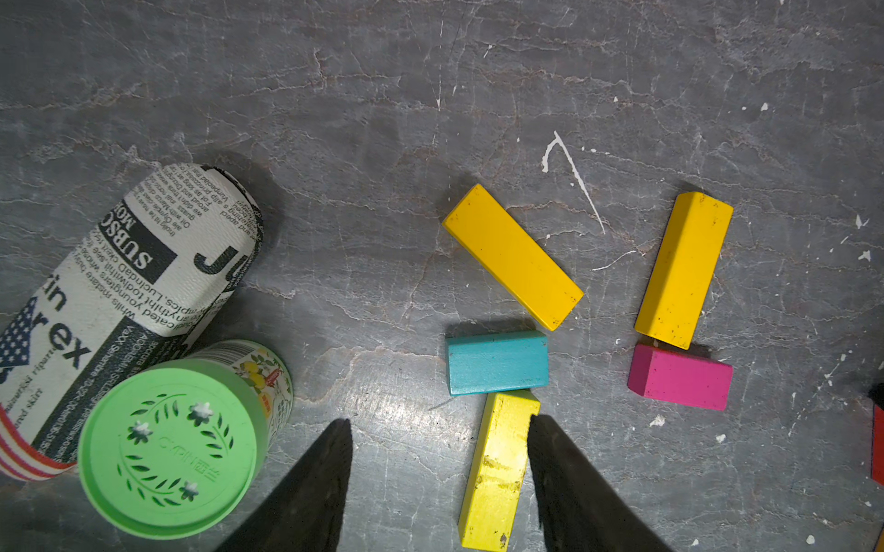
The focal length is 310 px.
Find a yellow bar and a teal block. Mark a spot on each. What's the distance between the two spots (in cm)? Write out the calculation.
Yellow bar: pixel (511, 255), depth ≈ 18.4 cm
Teal block: pixel (496, 364), depth ≈ 18.4 cm
Offset in the image plane ≈ 6.1 cm
Depth offset = 18.4 - 18.4 = 0.0 cm
Straight-line distance = √(offset in the image plane² + depth offset²) = √(6.1² + 0.0²) = 6.1 cm
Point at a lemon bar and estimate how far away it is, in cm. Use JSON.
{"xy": [497, 470], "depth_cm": 18.7}
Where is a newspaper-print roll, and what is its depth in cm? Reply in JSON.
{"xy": [129, 286], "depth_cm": 13.6}
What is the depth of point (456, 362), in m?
0.181
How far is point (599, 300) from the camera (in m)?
0.205
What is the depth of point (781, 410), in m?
0.223
